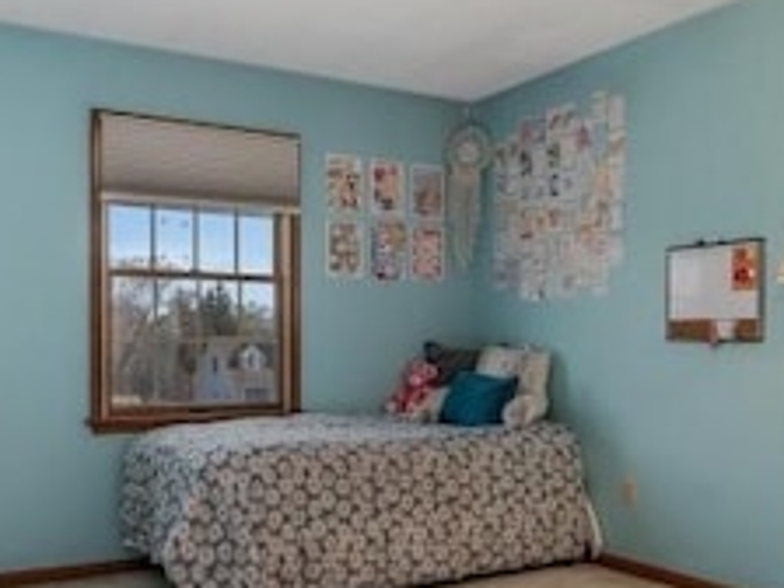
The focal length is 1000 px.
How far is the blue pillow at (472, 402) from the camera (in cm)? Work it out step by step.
Opposite edges: (442, 398), (513, 398)
Actual span ≈ 34.1 cm
Span in pixels = 513 − 442 = 71 px
Distance from the camera = focal length × actual span ÷ span in pixels = 1000 × 34.1 ÷ 71 = 480.3 cm
